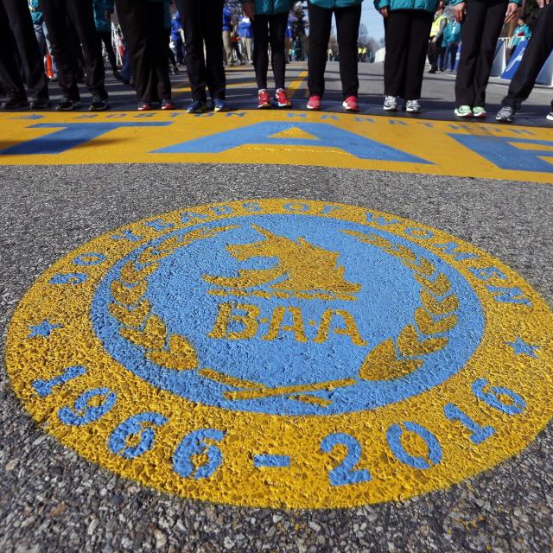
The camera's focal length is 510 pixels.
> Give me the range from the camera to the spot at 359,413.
0.796 metres.
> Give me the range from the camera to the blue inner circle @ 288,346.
0.924 metres.
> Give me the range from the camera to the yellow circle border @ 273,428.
0.775 metres.
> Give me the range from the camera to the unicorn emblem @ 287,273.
1.135 metres.
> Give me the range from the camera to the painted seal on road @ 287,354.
0.905 metres.
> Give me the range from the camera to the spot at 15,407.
0.800 metres.
